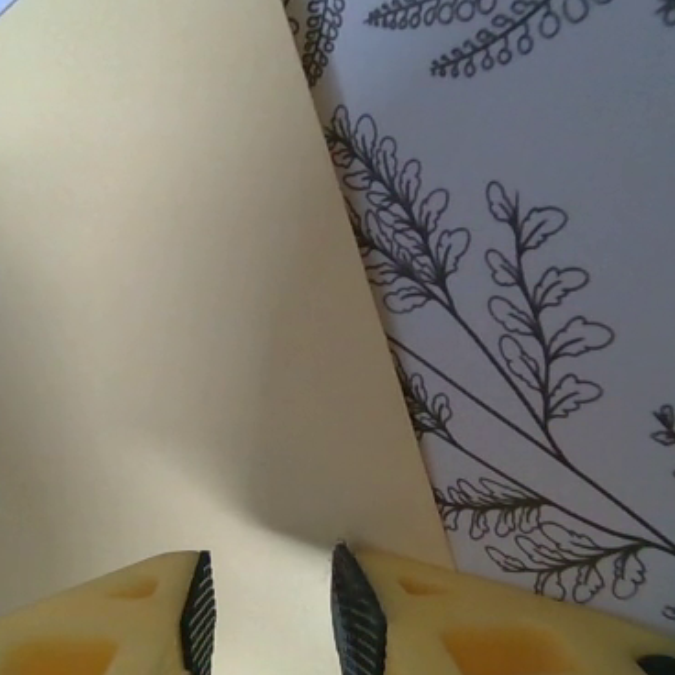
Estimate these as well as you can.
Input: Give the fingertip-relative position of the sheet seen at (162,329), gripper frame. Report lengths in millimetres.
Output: 17 millimetres to the left, 27 millimetres up, 20 millimetres forward
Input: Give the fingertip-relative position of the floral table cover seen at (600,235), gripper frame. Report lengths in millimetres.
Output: 26 millimetres to the right, 52 millimetres up, 14 millimetres back
